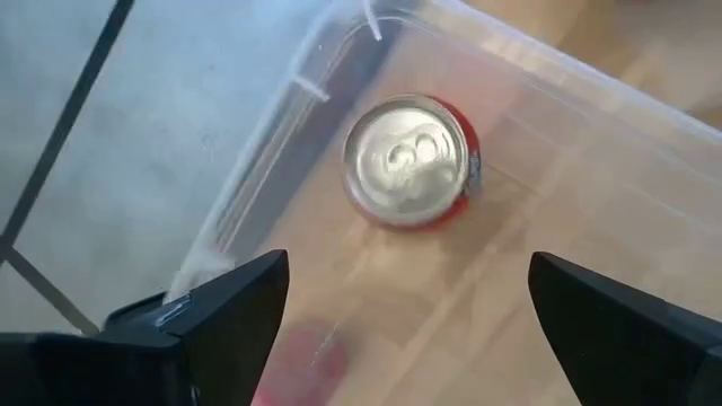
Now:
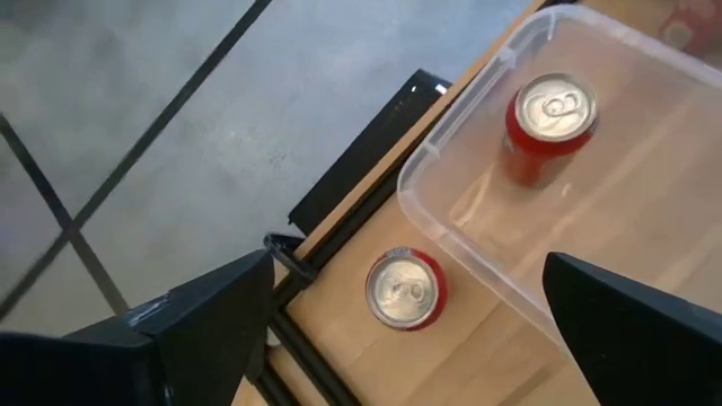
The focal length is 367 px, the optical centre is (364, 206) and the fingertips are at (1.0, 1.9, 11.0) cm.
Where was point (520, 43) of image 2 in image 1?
[326, 62]
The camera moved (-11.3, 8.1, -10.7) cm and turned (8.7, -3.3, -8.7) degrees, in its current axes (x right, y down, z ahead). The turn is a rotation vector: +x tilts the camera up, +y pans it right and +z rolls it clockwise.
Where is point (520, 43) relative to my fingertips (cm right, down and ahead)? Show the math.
Match in image 1: (326, 62)
Lens distortion: small
Without the rotation = (326, 62) rotated by (-8.7, 3.3, 8.7) degrees = (365, 121)
Disparity in x = 365 - 520 = -155 px
Pixels from centre = 365 - 364 = 1 px
Depth = (focal length * move right - pixels from centre * move ahead) / disparity = (367 * (-11.3) - 1 * (-10.7)) / (-155) = (-4147.1 - (-10.7)) / (-155) = -4136.4 / (-155) = 26.7 cm
Right of the camera: about 11.5 cm
Down from the camera: about -12.0 cm
Offset = (right, down, depth) - fingertips = (11.5, -12.0, 26.7) - (1.0, 1.9, 11.0) = (10.5, -13.9, 15.7) cm
Would the fingertips close on that exact spot? no
